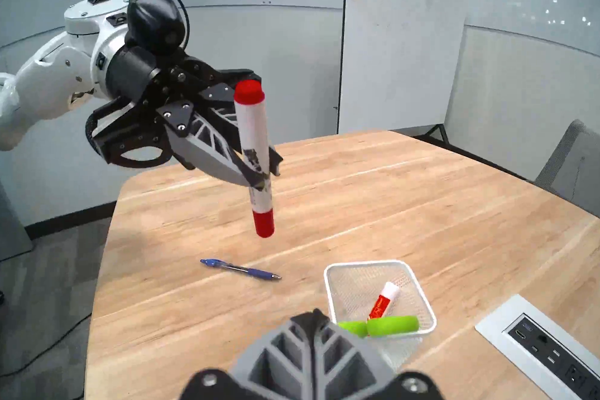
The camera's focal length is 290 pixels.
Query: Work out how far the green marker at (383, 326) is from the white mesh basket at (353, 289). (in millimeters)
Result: 164 mm
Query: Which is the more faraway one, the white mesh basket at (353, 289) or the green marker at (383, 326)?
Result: the white mesh basket
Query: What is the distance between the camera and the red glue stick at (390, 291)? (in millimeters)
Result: 325 mm
